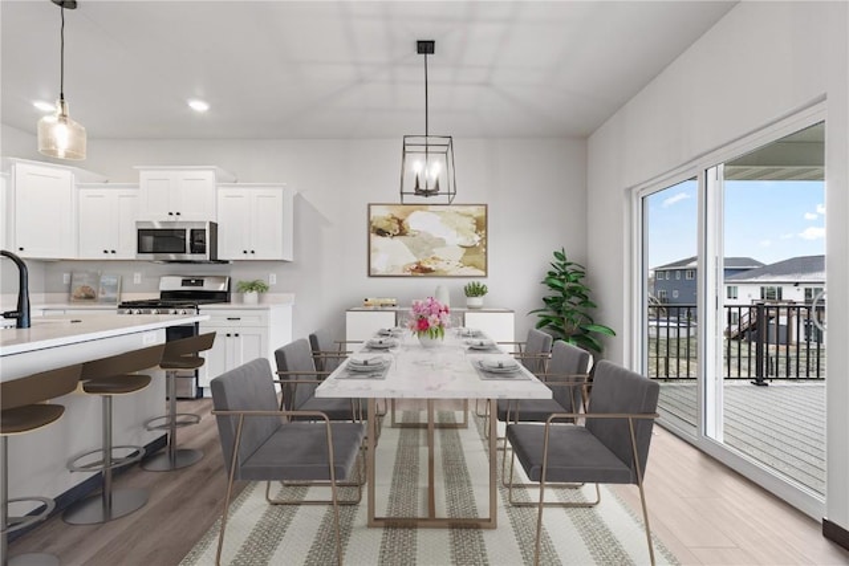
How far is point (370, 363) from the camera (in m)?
2.223
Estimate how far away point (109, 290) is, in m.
5.254
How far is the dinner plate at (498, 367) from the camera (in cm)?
219.3
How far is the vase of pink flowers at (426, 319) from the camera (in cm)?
281.1
